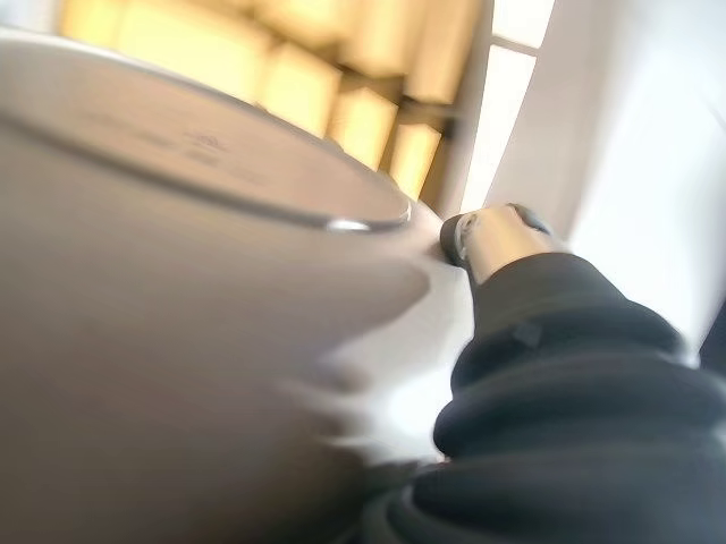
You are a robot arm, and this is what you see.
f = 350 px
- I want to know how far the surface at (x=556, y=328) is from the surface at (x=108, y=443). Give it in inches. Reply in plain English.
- Just about 2.5 inches.
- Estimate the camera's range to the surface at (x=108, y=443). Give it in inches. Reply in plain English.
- Depth: 1.8 inches.
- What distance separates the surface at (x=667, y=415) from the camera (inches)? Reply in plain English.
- Close to 1.7 inches.
